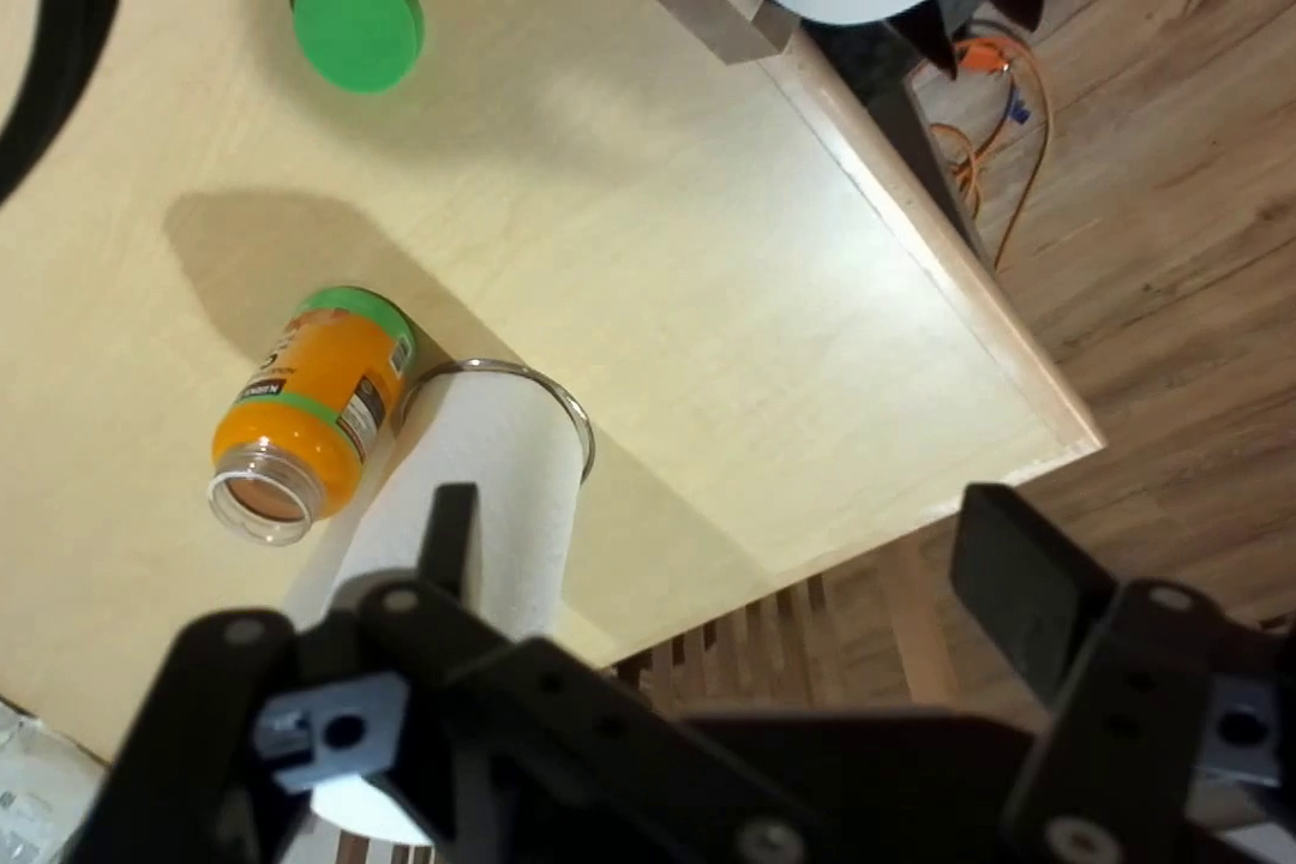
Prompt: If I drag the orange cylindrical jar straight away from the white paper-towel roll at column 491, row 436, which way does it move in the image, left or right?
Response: Left

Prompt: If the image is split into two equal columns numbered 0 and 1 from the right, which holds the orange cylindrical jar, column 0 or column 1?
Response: Column 1

